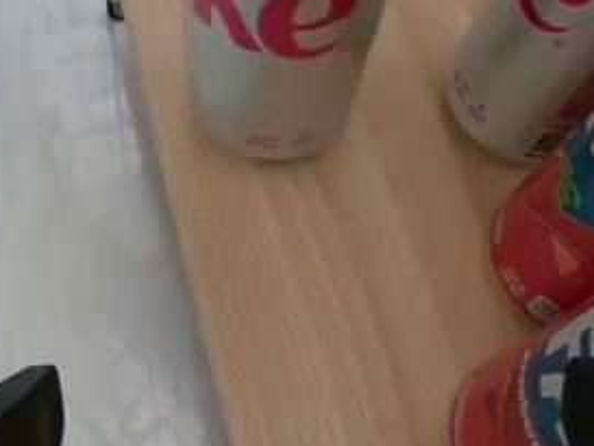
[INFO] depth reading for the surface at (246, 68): 9 inches
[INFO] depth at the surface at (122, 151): 13 inches
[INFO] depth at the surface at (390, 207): 11 inches
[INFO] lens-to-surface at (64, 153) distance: 13 inches
